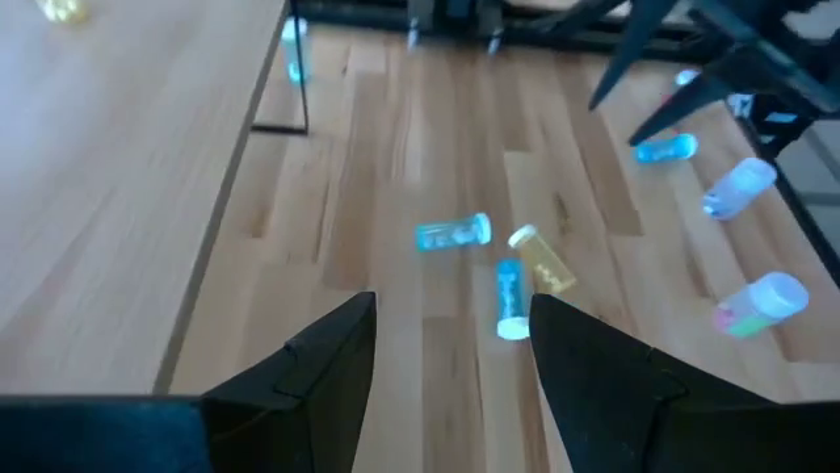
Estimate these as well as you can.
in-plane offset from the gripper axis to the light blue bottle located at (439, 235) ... 3mm to the right and 68mm down
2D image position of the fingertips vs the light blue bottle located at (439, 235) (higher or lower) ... lower
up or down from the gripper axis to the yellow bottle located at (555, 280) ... down
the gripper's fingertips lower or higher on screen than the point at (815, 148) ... lower
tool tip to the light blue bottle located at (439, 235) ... 263mm
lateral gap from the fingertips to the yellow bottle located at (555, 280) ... 103mm to the right
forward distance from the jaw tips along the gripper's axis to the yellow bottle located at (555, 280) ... 233mm
